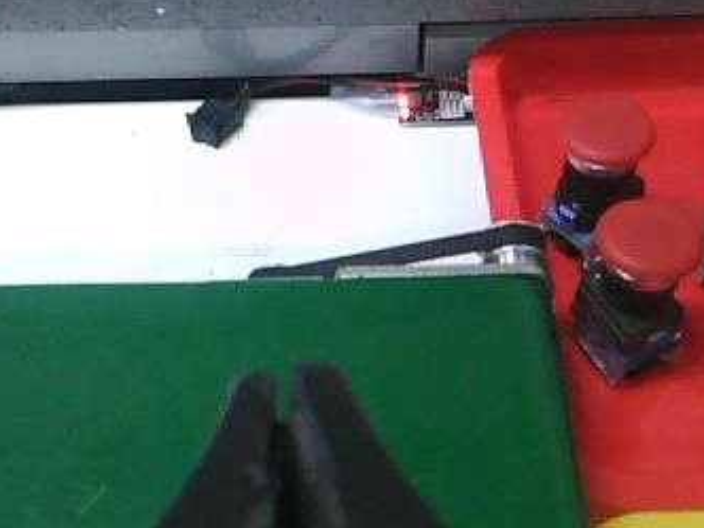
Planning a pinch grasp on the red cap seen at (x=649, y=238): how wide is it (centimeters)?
Roughly 4 cm.
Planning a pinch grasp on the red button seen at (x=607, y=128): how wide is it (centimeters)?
Roughly 4 cm.
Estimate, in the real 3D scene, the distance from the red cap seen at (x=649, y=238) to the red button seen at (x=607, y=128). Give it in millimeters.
Somewhere around 56 mm.
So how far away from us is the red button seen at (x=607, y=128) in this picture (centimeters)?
Around 42 cm.
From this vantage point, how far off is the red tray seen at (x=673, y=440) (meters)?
Approximately 0.41 m.
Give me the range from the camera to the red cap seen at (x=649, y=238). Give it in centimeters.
38 cm, roughly.
